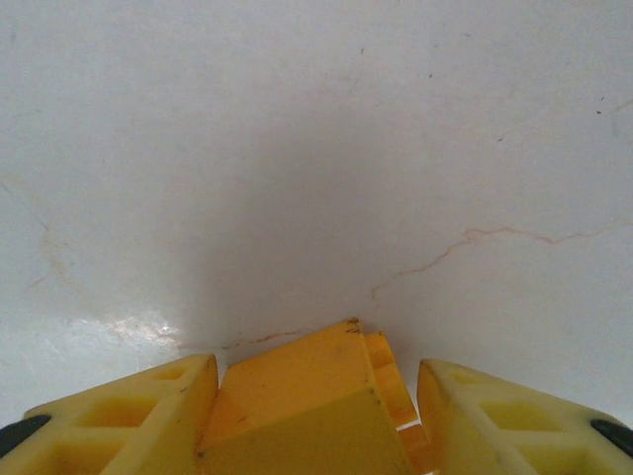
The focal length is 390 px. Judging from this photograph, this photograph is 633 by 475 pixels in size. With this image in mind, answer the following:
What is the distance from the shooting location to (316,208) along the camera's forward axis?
0.318 ft

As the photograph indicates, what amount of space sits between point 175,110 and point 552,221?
0.318 ft

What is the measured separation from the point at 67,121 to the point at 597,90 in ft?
0.42

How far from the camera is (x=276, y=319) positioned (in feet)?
0.34

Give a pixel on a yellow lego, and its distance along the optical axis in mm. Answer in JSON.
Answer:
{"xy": [296, 395], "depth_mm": 78}

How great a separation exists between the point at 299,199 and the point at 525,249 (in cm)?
5.9

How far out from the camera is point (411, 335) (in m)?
0.10

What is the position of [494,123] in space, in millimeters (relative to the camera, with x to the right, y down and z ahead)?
(43, -27, 93)

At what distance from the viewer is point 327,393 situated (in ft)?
0.24

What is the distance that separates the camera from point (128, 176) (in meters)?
0.10

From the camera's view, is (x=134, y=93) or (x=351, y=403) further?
(x=134, y=93)

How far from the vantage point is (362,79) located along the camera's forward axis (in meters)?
0.09

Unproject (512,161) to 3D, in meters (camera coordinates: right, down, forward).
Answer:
(0.049, -0.019, 0.095)

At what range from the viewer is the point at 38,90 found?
0.09 metres

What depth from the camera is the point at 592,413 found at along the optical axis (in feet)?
0.22

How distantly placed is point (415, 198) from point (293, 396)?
0.05 meters

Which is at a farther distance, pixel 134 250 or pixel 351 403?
pixel 134 250
